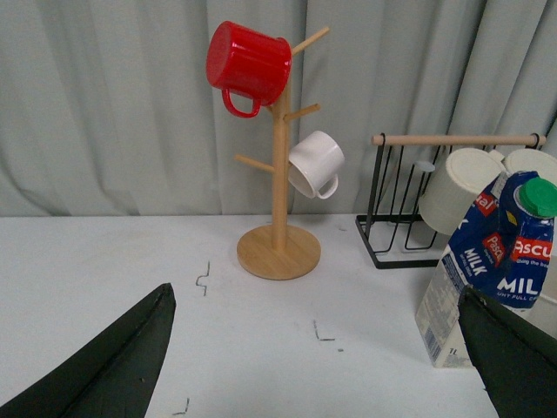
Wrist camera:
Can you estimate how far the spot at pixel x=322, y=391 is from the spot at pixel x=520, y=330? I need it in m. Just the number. 0.309
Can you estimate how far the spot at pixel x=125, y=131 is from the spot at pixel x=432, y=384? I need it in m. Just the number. 0.502
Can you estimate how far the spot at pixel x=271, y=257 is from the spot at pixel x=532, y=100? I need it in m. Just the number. 0.454
